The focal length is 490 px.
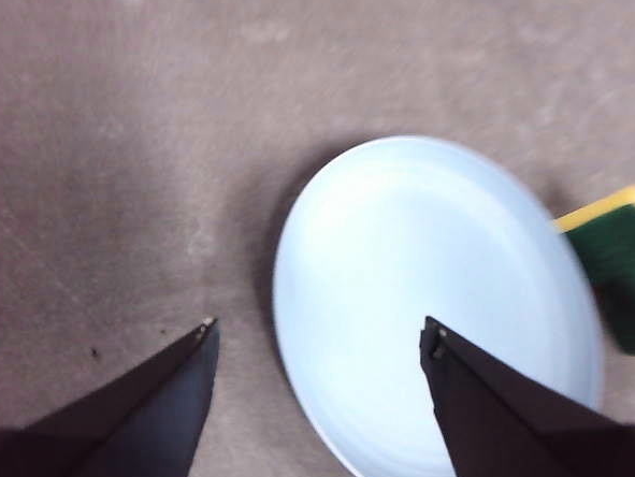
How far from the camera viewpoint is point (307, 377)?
9.42 inches

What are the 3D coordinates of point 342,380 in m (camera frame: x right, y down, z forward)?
(0.013, 0.073, 0.251)

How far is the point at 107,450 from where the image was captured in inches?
3.06

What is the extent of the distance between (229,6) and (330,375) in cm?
23.6

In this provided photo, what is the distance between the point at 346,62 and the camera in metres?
0.335

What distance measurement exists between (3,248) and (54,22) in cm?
12.9

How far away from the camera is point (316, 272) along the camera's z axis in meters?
0.265

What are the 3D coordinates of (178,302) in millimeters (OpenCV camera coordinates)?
(-67, 31, 237)

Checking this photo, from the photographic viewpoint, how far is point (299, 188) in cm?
28.6

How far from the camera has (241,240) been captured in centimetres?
26.1

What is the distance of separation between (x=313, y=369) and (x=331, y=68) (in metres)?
0.199

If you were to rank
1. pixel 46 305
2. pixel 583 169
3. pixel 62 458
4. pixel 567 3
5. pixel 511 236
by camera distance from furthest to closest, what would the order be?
1. pixel 567 3
2. pixel 583 169
3. pixel 511 236
4. pixel 46 305
5. pixel 62 458

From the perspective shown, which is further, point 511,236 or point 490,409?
point 511,236

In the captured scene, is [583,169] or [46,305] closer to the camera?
[46,305]

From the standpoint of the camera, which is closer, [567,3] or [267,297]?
[267,297]

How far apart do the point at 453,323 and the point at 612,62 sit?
0.352m

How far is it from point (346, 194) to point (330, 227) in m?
0.023

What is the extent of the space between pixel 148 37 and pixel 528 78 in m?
0.302

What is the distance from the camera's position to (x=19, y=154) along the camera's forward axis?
0.233 metres

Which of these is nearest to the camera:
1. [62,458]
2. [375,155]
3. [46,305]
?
[62,458]

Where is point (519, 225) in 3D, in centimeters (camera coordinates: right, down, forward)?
(13.3, -0.9, 32.1)

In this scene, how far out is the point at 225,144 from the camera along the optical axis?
27.7cm

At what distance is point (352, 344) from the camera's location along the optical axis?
260 millimetres
